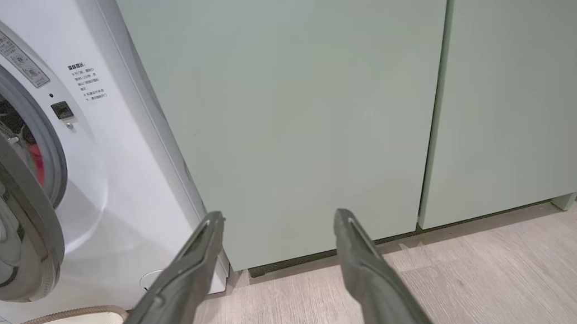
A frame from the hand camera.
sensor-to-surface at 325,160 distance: 47 centimetres
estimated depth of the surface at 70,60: 32 centimetres
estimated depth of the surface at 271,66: 38 centimetres
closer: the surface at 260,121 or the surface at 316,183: the surface at 260,121
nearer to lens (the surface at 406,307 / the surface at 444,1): the surface at 406,307
